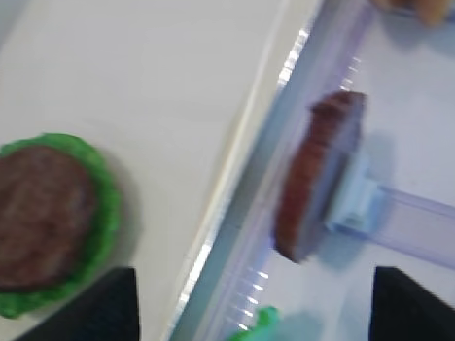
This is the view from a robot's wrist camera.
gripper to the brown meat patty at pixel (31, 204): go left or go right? Left
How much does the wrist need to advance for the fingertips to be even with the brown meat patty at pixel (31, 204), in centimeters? ~16.1 cm
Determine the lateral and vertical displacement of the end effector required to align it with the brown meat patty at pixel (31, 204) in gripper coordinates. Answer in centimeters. Left 13.2 cm, down 3.9 cm
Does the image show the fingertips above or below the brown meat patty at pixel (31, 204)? Below
